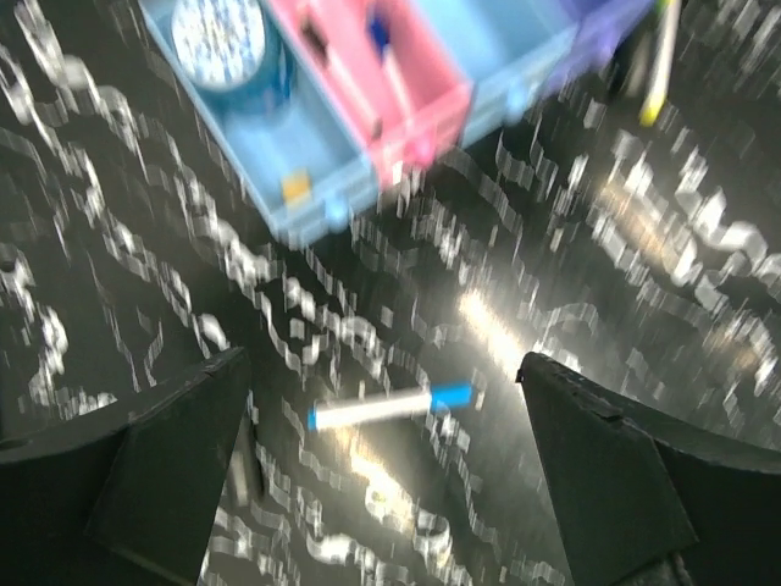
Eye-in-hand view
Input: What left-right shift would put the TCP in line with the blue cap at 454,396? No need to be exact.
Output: Around 5 cm right.
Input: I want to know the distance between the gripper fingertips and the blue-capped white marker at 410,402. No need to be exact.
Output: I'd put it at 22 cm.
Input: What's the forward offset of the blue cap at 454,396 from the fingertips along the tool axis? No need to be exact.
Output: 10 cm.
